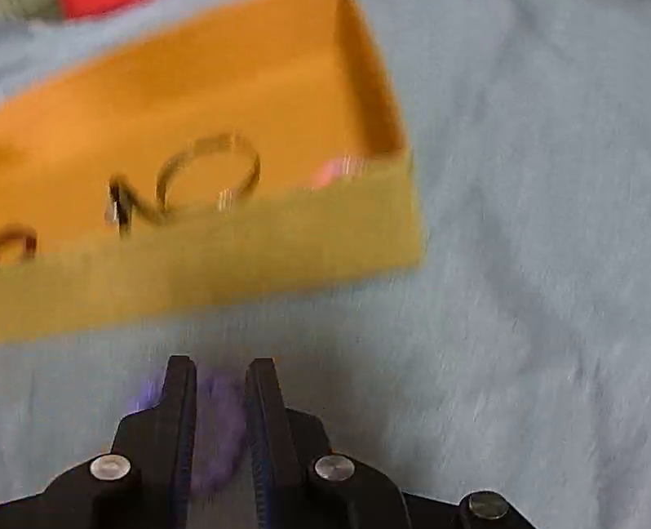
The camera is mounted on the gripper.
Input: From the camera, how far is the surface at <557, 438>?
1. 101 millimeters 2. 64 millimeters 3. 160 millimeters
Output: 3
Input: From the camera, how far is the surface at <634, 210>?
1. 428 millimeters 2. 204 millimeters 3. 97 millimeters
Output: 2
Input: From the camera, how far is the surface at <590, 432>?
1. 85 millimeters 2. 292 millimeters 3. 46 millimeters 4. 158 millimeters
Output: 4
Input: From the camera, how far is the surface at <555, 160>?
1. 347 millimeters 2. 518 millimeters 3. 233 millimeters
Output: 3
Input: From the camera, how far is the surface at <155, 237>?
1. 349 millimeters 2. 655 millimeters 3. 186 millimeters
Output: 3
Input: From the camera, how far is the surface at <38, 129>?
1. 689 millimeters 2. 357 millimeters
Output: 2
